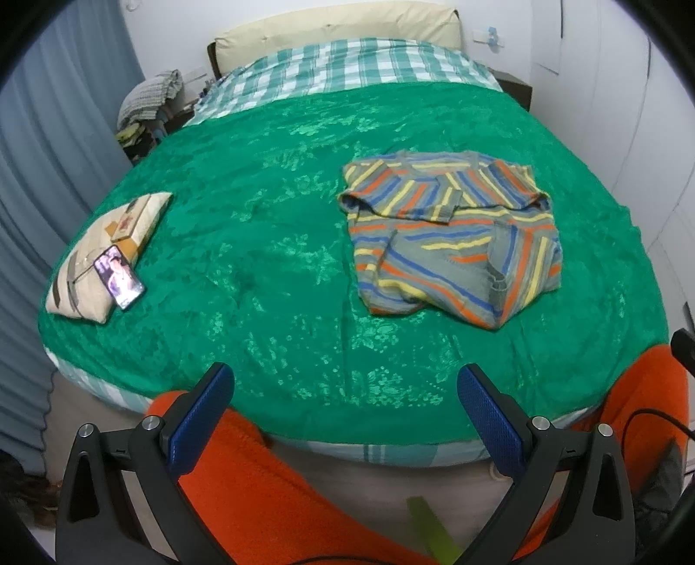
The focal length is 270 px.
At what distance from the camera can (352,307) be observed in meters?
0.353

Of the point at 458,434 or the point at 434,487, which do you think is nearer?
the point at 458,434

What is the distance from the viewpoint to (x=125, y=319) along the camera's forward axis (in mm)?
407

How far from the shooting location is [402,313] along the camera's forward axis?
0.336 m

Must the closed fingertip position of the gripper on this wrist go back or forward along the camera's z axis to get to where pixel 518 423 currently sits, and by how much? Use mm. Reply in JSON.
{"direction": "back", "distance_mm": 66}

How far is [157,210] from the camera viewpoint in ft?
1.827

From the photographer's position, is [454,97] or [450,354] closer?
[450,354]

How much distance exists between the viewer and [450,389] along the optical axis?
0.938 ft

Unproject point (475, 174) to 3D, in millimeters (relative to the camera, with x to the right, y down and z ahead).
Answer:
(275, -238, 475)

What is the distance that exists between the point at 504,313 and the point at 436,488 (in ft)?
1.867

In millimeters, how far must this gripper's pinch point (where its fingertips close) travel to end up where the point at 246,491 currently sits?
191

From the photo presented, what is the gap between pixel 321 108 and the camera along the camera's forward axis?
825 mm

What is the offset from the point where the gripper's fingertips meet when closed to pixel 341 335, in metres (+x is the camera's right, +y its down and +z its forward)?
(-0.002, 0.025, 0.206)

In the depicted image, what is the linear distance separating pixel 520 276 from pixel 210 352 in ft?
1.496

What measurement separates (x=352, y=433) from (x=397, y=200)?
38.3 cm

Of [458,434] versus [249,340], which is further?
[249,340]

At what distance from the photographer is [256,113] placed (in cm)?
93.9

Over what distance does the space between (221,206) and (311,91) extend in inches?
36.59

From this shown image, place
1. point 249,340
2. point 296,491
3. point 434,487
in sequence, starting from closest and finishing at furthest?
point 296,491
point 249,340
point 434,487

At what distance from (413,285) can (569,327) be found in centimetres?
25.0

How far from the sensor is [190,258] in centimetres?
46.2

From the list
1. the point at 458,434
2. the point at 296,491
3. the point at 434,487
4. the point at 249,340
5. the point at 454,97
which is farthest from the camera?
the point at 454,97

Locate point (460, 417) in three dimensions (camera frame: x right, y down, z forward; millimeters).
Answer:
(143, 157, 280)

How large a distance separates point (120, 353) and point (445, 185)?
706 millimetres

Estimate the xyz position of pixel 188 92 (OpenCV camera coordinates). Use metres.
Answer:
(-1.386, -1.747, 1.607)

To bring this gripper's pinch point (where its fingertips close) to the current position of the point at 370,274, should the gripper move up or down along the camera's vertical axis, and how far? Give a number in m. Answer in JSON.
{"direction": "up", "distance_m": 0.053}

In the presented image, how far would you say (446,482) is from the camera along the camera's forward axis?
1.811ft
